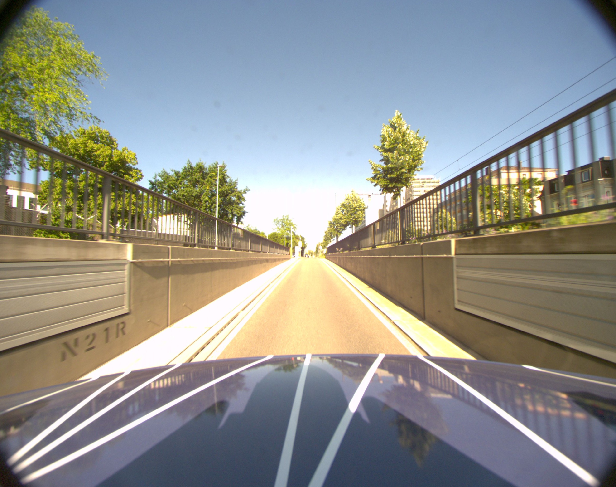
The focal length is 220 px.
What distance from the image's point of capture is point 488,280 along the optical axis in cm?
257

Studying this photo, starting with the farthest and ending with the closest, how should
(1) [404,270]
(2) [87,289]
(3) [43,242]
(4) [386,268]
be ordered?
(4) [386,268], (1) [404,270], (2) [87,289], (3) [43,242]

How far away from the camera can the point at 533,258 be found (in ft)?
6.97

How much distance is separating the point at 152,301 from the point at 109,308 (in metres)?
0.79

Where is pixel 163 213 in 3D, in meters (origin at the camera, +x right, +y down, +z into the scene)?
(-2.99, -0.66, 4.44)

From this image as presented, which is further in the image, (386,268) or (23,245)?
(386,268)

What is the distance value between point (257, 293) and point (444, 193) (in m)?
6.34

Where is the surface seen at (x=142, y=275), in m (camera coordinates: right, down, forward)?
(-2.72, 0.48, 3.54)

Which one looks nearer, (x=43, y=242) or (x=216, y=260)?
(x=43, y=242)

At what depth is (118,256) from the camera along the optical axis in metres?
3.13

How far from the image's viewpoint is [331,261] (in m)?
21.8

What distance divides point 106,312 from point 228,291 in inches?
170

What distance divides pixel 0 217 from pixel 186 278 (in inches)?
114

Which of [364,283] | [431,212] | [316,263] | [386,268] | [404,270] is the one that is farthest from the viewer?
[316,263]

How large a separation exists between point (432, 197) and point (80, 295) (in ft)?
17.7

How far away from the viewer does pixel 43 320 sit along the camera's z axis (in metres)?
2.22

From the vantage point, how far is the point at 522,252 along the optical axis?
2232 mm

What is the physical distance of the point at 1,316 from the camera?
6.30 feet

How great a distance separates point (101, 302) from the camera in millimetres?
2817

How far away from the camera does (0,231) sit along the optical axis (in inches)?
81.0

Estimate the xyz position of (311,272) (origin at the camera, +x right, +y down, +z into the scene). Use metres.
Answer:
(0.15, 1.64, 13.32)

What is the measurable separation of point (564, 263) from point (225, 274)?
7.10m

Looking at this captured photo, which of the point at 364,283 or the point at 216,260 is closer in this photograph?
the point at 216,260
